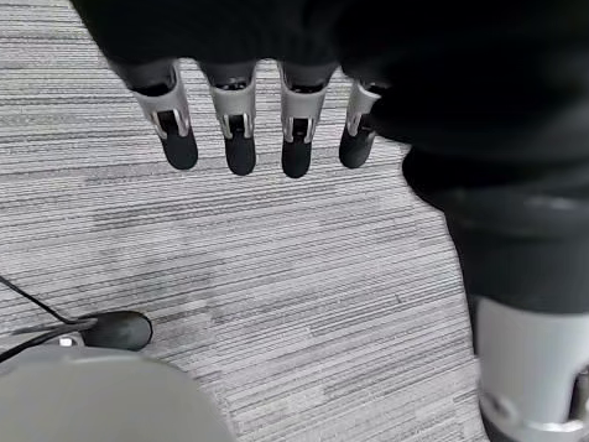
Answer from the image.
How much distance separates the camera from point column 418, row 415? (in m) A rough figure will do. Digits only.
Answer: 0.74
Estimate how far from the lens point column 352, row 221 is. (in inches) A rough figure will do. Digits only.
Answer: 29
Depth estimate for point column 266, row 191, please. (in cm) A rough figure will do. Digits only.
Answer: 69
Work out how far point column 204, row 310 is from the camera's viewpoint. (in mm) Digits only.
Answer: 609
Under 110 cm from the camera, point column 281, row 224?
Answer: yes
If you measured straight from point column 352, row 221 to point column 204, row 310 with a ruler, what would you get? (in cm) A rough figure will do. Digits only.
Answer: 32
